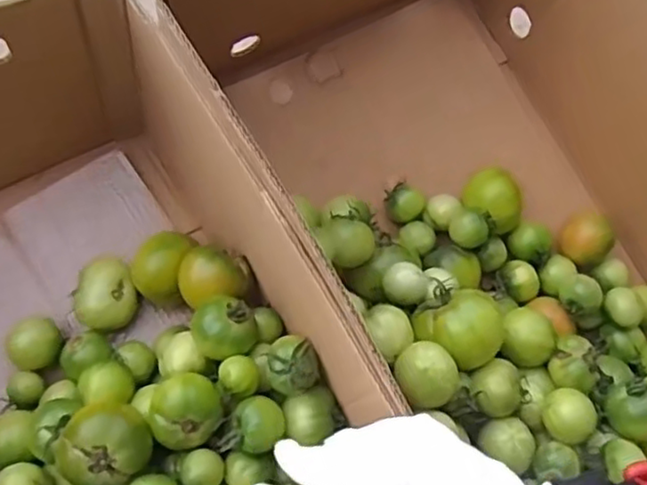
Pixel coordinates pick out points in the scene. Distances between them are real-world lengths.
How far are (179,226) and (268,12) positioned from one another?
21.1 cm

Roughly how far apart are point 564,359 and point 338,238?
0.20 m

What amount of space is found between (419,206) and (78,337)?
0.32m

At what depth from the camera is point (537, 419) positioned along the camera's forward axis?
0.52 metres

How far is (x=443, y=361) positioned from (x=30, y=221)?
1.235 ft

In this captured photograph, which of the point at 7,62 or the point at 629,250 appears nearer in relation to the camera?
the point at 7,62

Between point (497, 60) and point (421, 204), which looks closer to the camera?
point (421, 204)

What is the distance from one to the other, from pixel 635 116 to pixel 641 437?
0.28 m

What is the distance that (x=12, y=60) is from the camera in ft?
1.63

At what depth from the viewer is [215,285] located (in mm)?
533

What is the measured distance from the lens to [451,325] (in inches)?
19.82

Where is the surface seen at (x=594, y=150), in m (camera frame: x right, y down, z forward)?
(0.265, -0.090, 0.662)

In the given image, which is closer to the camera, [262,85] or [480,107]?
[262,85]

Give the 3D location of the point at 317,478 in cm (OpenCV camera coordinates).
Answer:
(-0.3, 12.5, 36.8)

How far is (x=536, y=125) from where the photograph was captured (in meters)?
0.69

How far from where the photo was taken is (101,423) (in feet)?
1.53

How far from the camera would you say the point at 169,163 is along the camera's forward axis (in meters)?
0.64

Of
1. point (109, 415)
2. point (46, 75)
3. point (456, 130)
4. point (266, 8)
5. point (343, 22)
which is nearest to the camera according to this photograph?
point (109, 415)

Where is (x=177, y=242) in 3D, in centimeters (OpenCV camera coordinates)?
(-12.2, 0.0, 57.2)

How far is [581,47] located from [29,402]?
1.844 feet

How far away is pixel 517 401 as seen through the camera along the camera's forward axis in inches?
20.14

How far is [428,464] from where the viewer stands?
1.183 feet

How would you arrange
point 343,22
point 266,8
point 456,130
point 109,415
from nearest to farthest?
point 109,415 < point 266,8 < point 343,22 < point 456,130
